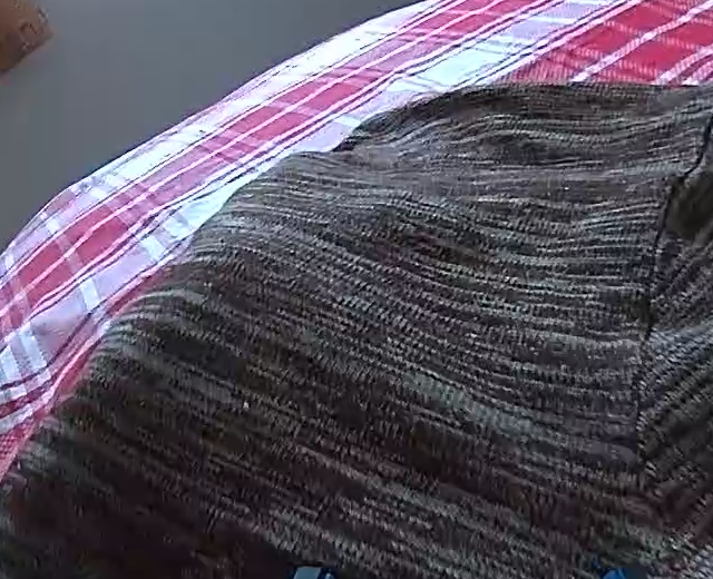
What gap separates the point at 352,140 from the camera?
0.874ft

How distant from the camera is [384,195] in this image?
0.207m

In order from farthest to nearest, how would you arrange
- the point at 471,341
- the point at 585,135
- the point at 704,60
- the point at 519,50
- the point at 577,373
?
the point at 519,50
the point at 704,60
the point at 585,135
the point at 471,341
the point at 577,373

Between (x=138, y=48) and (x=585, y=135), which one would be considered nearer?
(x=585, y=135)

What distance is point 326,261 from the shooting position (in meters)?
0.183

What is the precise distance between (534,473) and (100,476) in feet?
0.331

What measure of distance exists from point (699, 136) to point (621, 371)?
86 millimetres

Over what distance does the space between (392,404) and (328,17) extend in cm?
129.4

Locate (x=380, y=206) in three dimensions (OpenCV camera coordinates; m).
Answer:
(0.007, -0.025, 0.202)

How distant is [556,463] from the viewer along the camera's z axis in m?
0.122

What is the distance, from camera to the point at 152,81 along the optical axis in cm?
120.9

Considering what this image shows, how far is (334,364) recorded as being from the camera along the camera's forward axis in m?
0.156

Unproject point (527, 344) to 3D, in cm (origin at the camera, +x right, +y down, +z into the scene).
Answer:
(3.7, 1.2, 14.6)

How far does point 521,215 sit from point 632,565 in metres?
0.108

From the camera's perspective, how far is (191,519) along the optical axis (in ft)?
0.467

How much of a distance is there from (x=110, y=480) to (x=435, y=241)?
0.338 feet

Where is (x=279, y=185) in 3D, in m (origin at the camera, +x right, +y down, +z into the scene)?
(-0.026, -0.034, 0.223)

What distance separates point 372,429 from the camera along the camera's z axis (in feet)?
0.466

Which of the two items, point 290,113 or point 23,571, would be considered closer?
point 23,571

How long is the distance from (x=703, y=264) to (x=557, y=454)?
5.9cm

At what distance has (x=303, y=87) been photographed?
47.9 centimetres

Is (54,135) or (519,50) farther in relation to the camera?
(54,135)

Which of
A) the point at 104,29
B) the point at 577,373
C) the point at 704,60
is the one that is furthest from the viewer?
the point at 104,29
